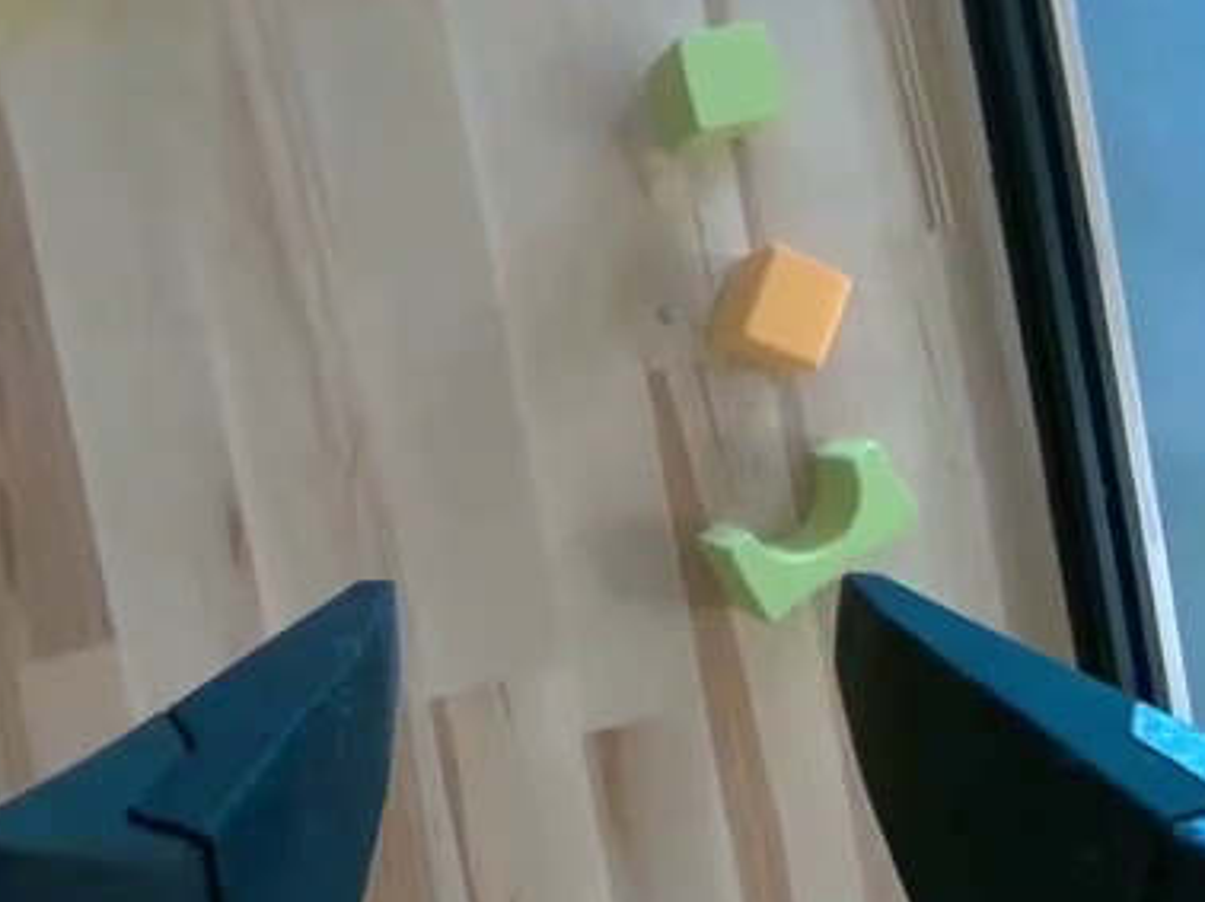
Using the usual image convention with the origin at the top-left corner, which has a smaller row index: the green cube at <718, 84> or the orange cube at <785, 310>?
The green cube
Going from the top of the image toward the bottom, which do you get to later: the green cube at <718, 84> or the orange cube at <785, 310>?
The orange cube
